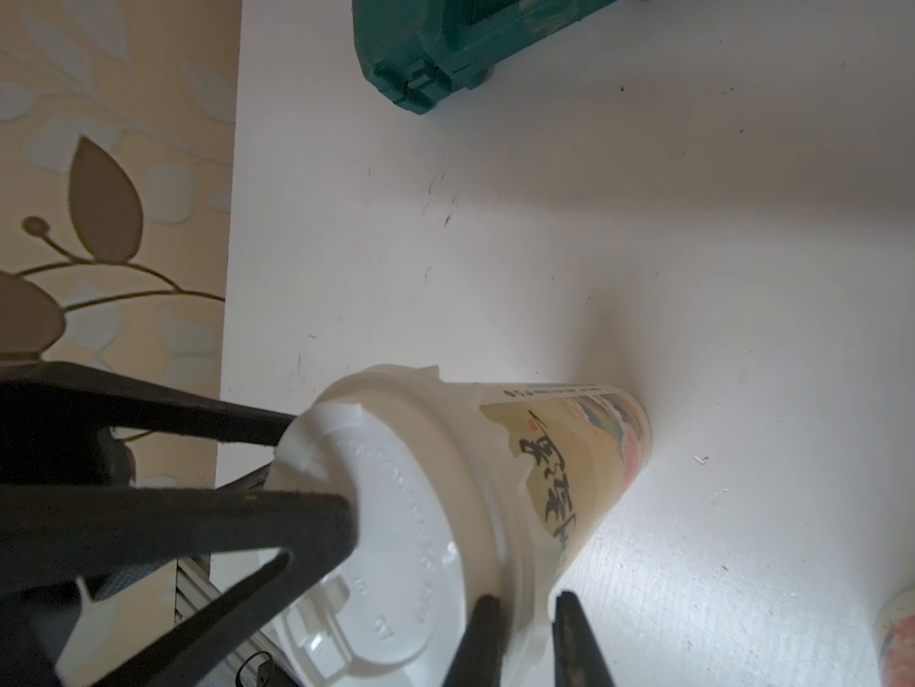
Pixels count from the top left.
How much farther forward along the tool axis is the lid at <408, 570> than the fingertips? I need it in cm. 1.5
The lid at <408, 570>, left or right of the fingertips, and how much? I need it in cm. left 2.9
